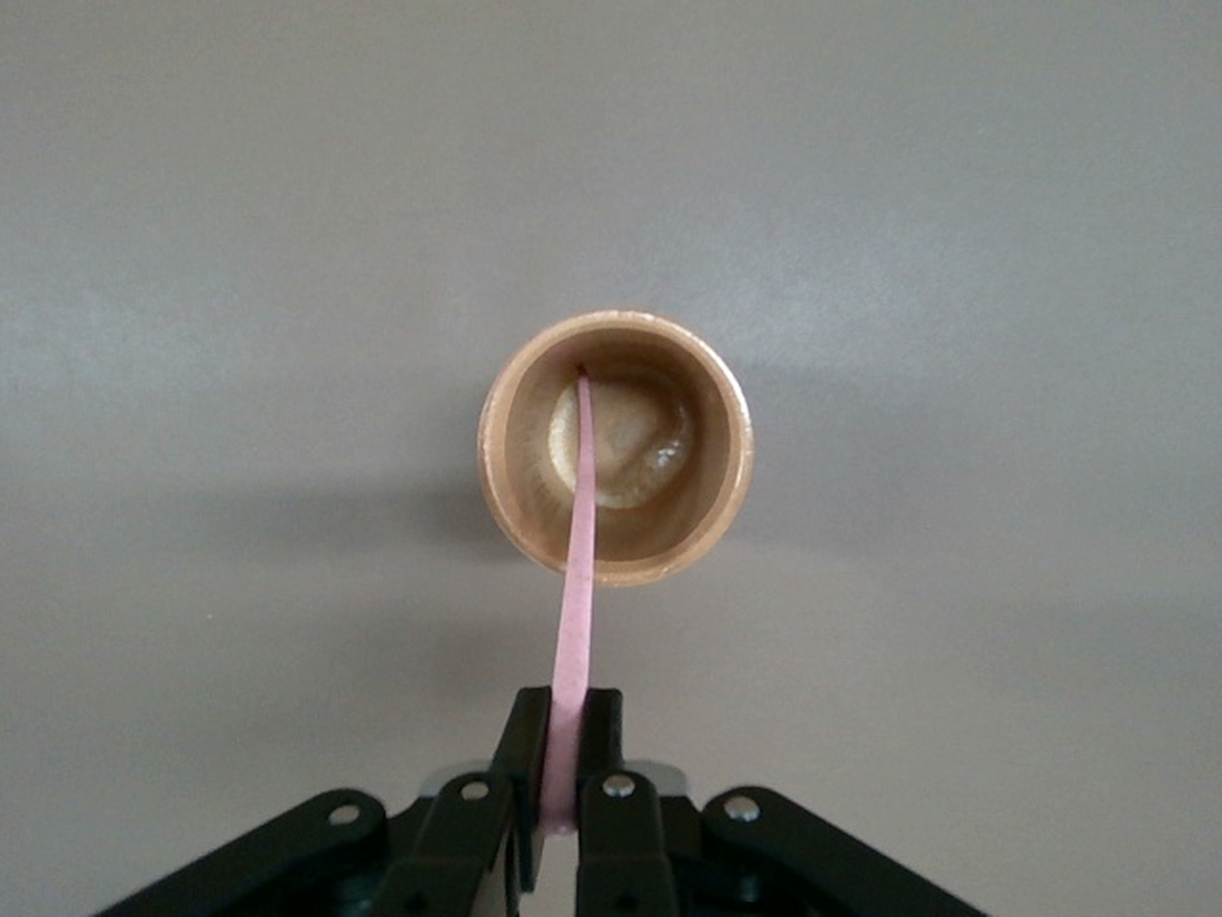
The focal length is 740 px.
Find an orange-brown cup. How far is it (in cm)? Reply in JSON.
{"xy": [673, 421], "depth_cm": 29.2}
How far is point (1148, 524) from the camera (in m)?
0.336
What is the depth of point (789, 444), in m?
0.339
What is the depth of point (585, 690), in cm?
15.5
